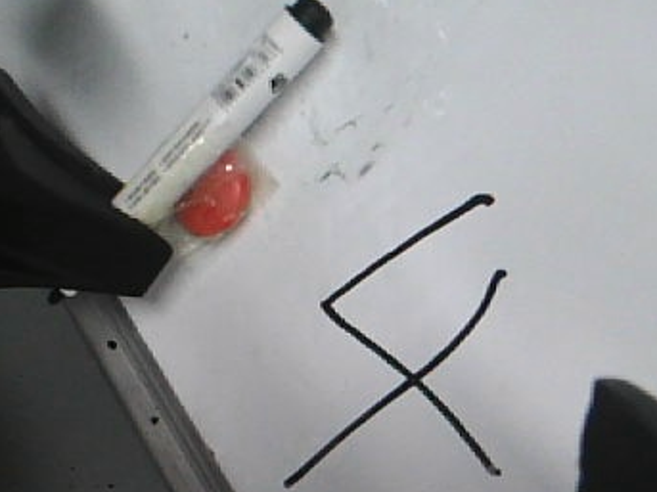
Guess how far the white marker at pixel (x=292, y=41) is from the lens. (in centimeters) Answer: 27.5
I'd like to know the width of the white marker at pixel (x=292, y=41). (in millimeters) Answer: 15
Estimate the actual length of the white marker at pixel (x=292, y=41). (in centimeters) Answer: 8.8
